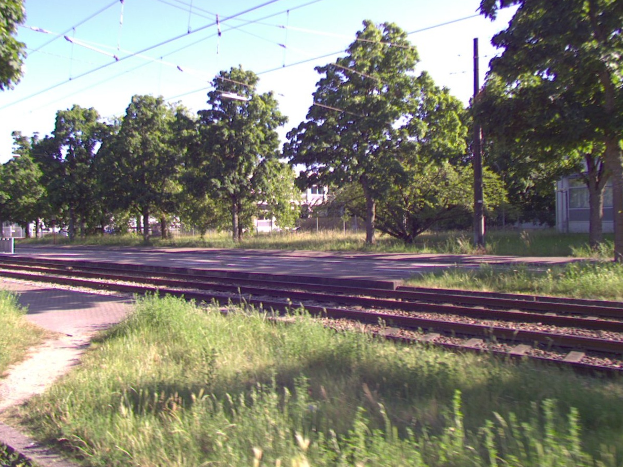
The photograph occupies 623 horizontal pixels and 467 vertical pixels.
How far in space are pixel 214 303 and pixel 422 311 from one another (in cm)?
463

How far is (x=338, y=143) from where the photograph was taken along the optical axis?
28666 millimetres

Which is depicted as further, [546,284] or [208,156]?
[208,156]

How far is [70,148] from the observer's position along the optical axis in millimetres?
53484

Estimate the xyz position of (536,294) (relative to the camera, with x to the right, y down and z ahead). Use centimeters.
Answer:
(481, 126, 1165)

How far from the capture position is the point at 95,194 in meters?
44.1

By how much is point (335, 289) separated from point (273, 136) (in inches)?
1005

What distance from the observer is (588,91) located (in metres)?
12.6

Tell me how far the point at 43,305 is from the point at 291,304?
16.7 ft

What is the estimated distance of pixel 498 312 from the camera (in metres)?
9.60

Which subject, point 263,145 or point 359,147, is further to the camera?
point 263,145

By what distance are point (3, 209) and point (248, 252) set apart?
173 feet

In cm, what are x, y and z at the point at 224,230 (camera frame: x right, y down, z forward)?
(-814, -24, 4816)

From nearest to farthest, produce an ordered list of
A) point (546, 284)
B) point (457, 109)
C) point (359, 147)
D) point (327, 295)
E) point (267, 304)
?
point (267, 304) → point (546, 284) → point (327, 295) → point (359, 147) → point (457, 109)

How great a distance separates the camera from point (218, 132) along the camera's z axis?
35692 mm

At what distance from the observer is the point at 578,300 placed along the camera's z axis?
431 inches

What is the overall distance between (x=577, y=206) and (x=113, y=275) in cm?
3299

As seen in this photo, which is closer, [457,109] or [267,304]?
[267,304]

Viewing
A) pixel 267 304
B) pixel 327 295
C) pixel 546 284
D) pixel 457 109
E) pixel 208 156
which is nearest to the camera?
pixel 267 304

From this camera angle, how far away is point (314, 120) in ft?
99.5

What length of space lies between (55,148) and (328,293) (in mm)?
47168

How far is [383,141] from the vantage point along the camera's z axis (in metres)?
31.8

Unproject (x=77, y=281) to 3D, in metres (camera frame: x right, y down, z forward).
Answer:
(-7.21, 1.42, 15.58)
